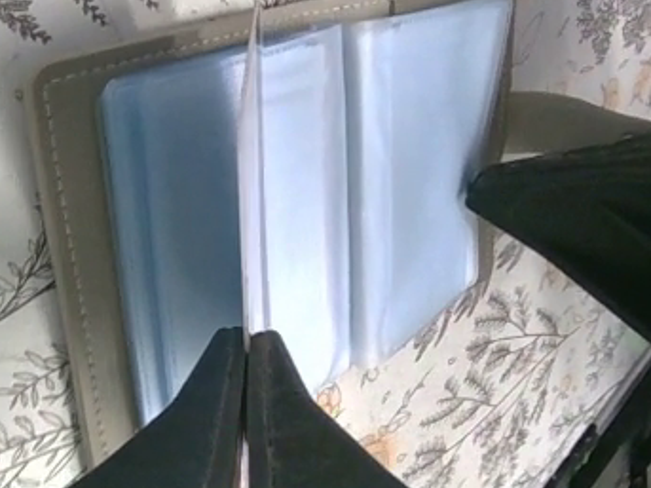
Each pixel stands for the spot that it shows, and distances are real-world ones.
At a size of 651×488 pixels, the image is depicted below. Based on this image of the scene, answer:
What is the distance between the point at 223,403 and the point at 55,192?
0.07m

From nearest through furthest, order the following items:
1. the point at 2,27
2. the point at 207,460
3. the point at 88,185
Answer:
the point at 207,460 < the point at 2,27 < the point at 88,185

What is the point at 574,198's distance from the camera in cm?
23.9

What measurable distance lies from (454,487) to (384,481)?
0.25m

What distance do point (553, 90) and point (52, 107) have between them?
19.5cm

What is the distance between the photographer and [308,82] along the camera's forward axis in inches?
7.53

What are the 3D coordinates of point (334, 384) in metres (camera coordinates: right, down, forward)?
(0.002, 0.041, 0.242)

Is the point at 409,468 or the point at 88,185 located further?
the point at 409,468

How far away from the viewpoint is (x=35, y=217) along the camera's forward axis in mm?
155

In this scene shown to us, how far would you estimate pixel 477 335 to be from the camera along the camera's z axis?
0.977 feet

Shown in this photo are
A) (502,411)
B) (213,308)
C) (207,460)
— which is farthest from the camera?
(502,411)

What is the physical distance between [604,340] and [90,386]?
0.28 metres

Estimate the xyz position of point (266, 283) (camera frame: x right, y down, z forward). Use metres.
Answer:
(-0.015, 0.010, 0.197)

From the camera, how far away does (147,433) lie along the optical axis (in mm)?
93

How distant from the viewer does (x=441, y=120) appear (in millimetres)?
235

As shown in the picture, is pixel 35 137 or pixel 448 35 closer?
pixel 35 137

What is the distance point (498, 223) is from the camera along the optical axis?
10.10 inches

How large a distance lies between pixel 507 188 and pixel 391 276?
0.152 feet

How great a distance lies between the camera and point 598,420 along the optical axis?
411mm

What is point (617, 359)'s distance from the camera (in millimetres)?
409

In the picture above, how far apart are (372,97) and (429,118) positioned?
0.094ft

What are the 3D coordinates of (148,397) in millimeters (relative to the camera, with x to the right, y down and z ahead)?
(-41, 35, 184)
